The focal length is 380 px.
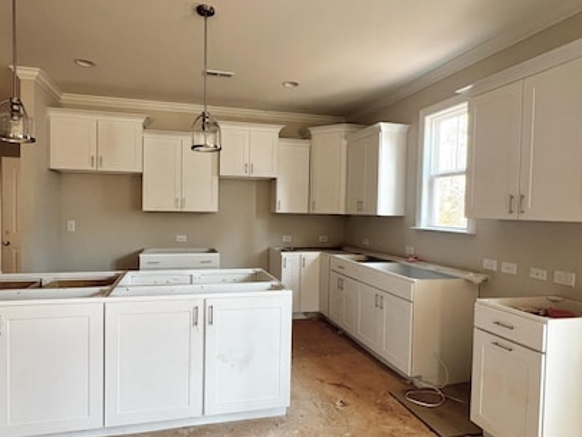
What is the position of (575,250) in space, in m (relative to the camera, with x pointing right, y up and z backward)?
(1.73, -0.20, -2.44)

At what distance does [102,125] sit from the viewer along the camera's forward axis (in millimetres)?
4187

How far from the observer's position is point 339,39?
3000mm

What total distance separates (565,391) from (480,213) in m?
1.18

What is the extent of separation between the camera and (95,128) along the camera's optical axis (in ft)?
13.6

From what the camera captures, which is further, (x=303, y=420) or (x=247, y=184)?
(x=247, y=184)

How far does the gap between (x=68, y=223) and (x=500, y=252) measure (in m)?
4.54

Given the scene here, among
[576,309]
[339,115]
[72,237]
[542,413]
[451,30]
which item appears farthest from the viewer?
[339,115]

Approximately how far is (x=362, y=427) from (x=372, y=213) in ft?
7.43

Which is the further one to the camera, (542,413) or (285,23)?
(285,23)

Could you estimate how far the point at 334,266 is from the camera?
14.4ft

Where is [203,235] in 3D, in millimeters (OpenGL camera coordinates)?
(-1166, -221, -4966)

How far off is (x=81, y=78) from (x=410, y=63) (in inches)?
127

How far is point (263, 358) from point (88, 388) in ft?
3.40

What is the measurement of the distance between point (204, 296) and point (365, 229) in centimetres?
308

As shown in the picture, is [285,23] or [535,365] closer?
[535,365]

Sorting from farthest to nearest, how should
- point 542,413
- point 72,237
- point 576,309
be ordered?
point 72,237 → point 576,309 → point 542,413

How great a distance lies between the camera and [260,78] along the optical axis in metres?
3.84

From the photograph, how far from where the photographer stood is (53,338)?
2068 mm

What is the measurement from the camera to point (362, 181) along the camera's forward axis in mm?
4392

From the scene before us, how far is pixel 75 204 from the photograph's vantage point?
4.51m

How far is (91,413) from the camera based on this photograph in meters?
2.13

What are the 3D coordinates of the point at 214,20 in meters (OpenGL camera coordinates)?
(-0.54, 1.38, -2.67)
